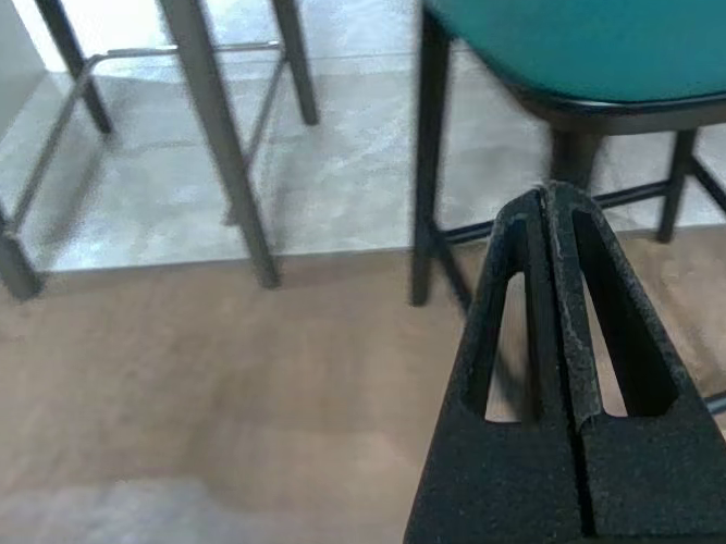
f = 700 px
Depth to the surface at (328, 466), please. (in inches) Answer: 34.2 in
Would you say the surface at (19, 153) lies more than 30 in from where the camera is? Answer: yes
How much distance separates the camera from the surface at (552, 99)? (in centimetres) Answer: 39.5 cm
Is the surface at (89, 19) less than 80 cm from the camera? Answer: no
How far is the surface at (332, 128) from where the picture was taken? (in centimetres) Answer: 134.0 cm
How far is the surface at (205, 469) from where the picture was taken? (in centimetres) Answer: 88.9 cm
